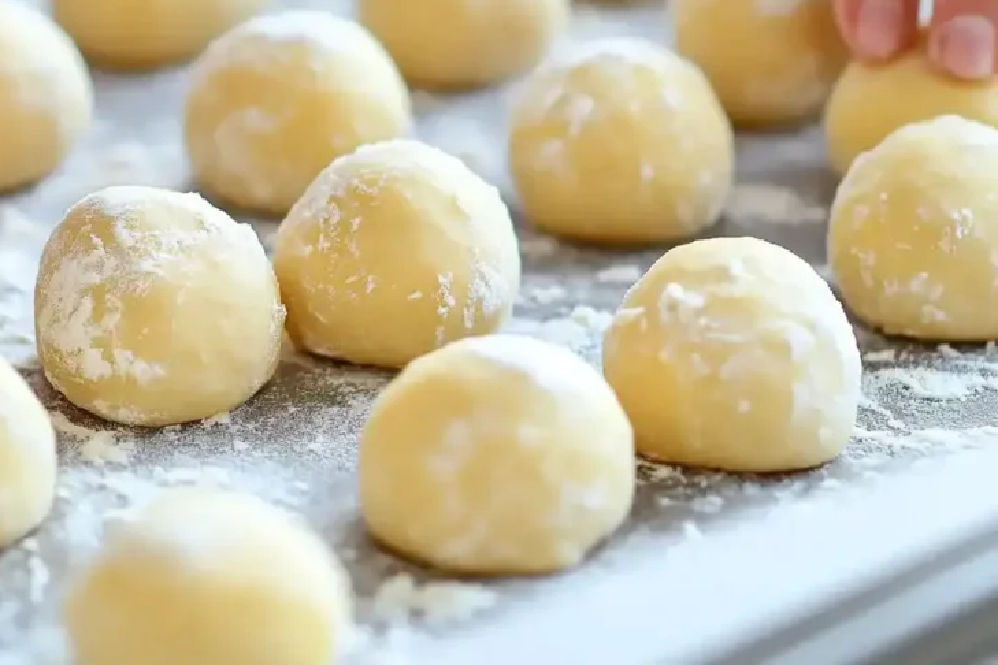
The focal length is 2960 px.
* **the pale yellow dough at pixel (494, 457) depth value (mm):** 493
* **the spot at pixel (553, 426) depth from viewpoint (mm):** 495
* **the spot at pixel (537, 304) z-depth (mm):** 593
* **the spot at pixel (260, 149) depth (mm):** 626
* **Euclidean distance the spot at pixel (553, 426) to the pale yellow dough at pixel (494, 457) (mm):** 11
